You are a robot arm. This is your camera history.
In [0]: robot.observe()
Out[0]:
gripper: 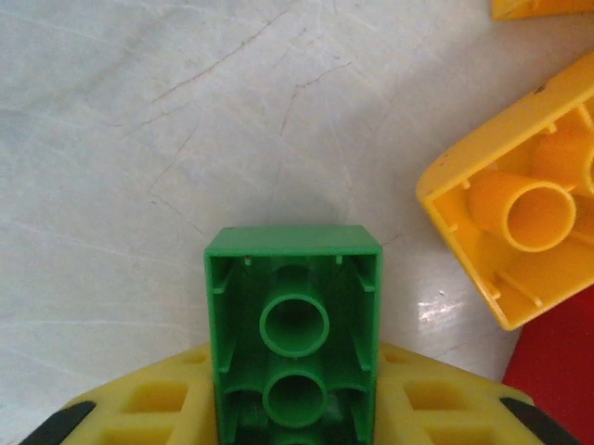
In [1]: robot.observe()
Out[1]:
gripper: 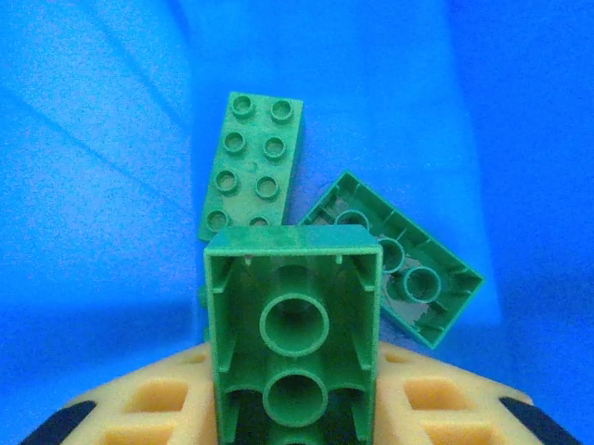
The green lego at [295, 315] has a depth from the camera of 8.2 centimeters.
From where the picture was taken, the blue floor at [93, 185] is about 8.9 centimeters away.
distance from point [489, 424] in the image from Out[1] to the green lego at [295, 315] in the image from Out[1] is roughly 4.1 centimeters
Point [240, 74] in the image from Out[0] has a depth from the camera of 8.0 centimeters.
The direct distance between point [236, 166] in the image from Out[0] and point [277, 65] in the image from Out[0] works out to 2.4 centimeters.
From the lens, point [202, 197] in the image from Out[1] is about 16.0 centimeters away.
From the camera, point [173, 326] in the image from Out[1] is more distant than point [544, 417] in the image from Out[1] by 7.0 centimeters.
